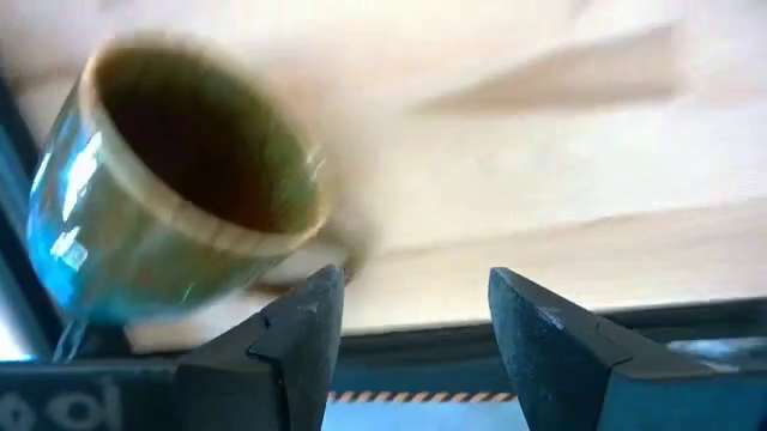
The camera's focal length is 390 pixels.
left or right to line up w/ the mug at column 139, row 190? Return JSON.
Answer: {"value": "left"}
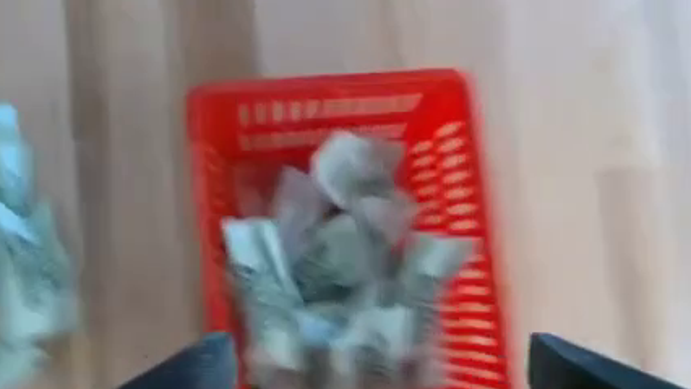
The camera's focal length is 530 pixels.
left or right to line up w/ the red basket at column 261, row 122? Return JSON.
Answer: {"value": "left"}
